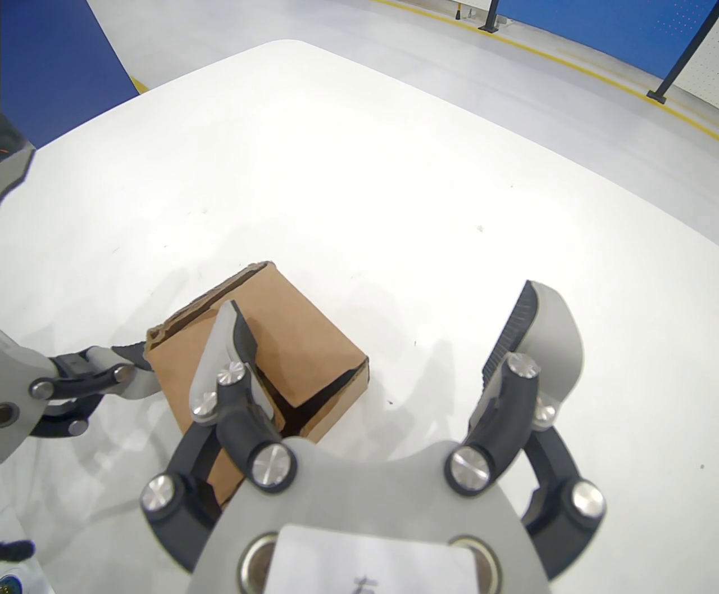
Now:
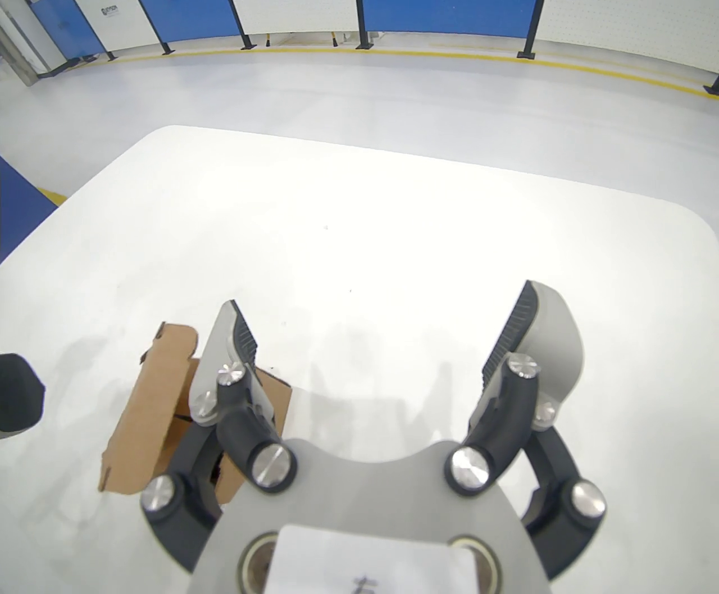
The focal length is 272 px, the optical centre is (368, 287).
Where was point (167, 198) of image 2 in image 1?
[279, 121]
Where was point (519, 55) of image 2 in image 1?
[649, 94]
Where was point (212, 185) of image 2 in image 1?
[336, 124]
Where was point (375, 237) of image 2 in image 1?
[544, 263]
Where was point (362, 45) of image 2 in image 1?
[486, 26]
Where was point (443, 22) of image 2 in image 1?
[581, 30]
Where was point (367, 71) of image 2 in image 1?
[482, 55]
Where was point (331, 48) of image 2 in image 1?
[452, 20]
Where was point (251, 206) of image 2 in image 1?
[384, 166]
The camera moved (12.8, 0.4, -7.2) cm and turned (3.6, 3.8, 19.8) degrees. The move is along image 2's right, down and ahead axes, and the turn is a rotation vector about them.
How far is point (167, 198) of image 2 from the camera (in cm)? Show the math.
In image 1: (279, 121)
Lens distortion: too large to triangulate
Estimated depth ≈ 42.6 cm
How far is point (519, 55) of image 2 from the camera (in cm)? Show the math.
In image 1: (649, 94)
Lens distortion: too large to triangulate
Estimated depth ≈ 214.0 cm
